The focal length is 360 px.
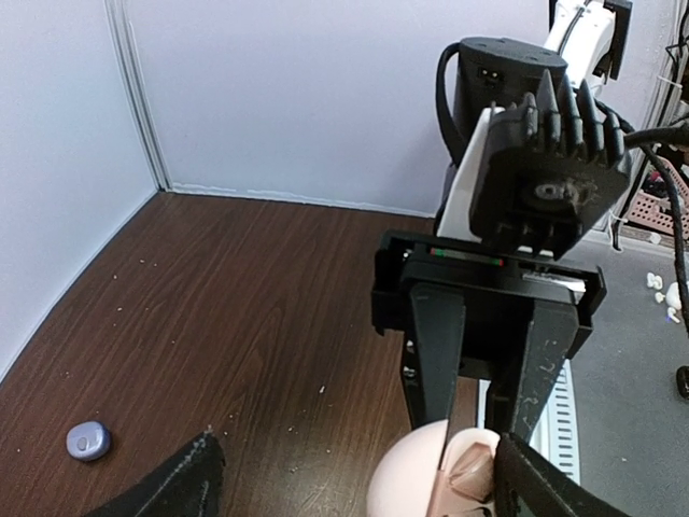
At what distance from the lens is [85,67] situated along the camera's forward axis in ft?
1.625

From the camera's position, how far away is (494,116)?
0.241 ft

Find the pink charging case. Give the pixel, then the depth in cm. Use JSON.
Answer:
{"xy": [401, 493], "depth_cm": 8.2}

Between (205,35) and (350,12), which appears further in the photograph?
(205,35)

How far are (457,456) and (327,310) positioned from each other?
0.407 meters

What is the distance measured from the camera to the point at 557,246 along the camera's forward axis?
0.326ft

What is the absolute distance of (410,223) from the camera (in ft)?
2.087

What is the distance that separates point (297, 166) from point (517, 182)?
0.671 metres

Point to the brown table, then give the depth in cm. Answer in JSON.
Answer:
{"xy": [237, 302], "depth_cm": 50.9}

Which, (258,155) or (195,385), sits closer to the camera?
(195,385)

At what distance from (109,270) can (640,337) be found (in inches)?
35.58

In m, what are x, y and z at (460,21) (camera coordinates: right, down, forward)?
(0.163, -0.380, 0.451)

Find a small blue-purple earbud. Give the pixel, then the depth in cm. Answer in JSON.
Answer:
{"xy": [88, 439], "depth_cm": 31.8}

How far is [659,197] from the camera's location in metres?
0.594

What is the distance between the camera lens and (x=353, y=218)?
649mm

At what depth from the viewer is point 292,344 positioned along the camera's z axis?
457 millimetres

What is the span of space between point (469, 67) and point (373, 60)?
0.455 metres

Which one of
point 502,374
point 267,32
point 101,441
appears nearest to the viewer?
point 502,374

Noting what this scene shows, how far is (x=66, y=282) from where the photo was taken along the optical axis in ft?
1.788

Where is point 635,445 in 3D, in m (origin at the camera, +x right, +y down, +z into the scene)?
(0.348, 0.217, 0.318)
